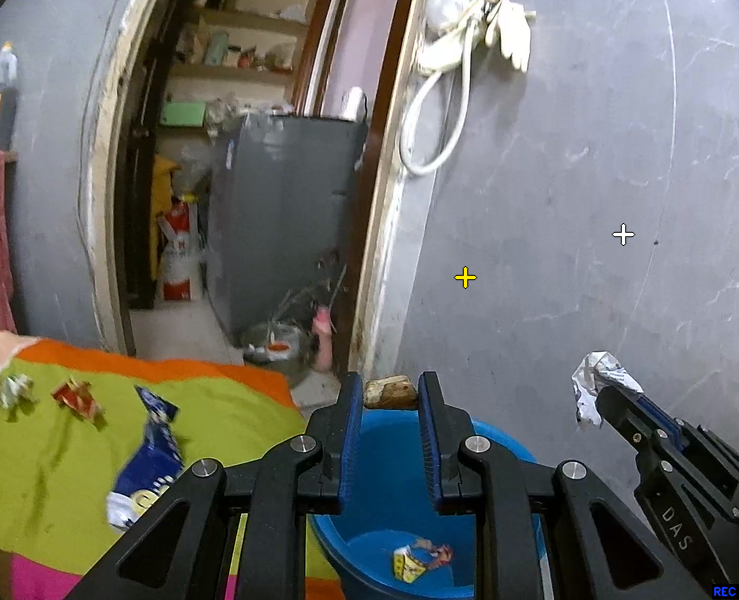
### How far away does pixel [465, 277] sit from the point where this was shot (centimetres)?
77.9 centimeters

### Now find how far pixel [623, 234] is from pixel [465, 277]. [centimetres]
40.7 centimeters

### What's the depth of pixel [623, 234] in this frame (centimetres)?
43.3 centimeters

